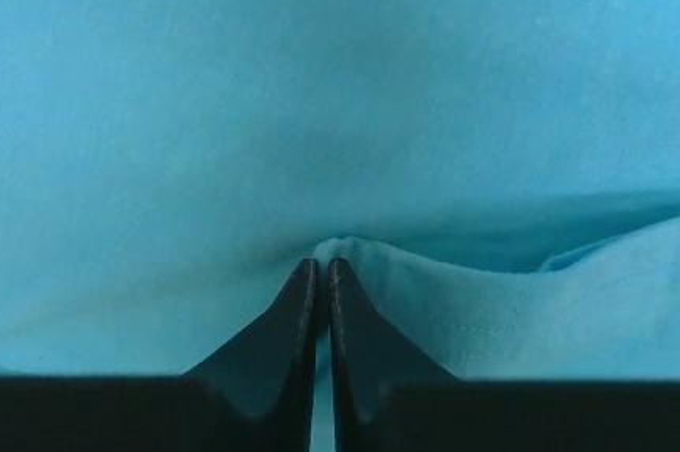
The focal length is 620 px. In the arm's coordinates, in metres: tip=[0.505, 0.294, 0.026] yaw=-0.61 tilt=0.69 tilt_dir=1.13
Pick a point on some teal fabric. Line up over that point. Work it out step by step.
Teal fabric: at (151, 54)
Going straight down, the gripper lands at: (326, 265)
Error right in the image ≈ -0.042 m
Error up in the image ≈ 0.052 m
Image right, in the arm's axes = (cos(yaw), sin(yaw)) = (cos(-0.61), sin(-0.61)) = (0.820, -0.573)
Image up, in the arm's axes = (-sin(yaw), cos(yaw)) = (0.573, 0.820)
Move = error right × image right + error up × image up = -0.042 × (0.820, -0.573) + 0.052 × (0.573, 0.820) = (-0.005, 0.067) m
Goal = tip + move = (0.505, 0.294) + (-0.005, 0.067) = (0.500, 0.361) m
Distance to move = √((-0.005)² + 0.067²) = 0.067 m
Lined up before moving (within 0.02 m)? 0.067 ≥ 0.02, so no
